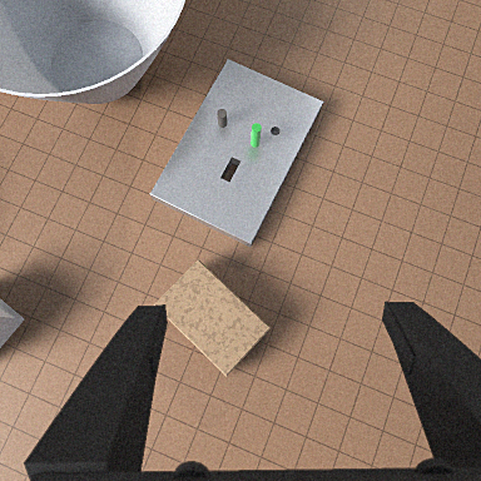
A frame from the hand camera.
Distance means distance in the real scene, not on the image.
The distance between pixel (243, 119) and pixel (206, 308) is 12.9 cm.
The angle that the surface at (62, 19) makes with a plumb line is 29 deg.
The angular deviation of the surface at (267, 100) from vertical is 90 deg.
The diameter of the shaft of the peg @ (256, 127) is 0.6 cm.
